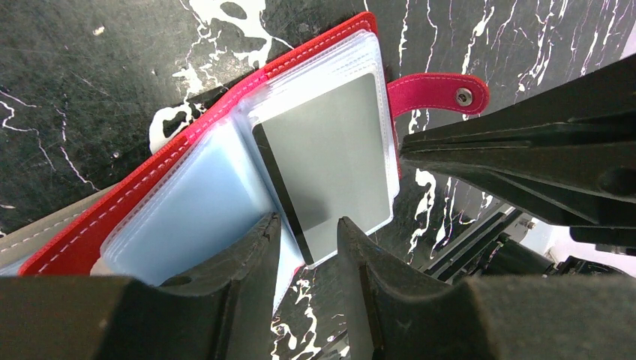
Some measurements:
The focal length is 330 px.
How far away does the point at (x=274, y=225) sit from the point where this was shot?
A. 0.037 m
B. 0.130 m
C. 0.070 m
B.
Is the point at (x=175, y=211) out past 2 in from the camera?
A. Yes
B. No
A.
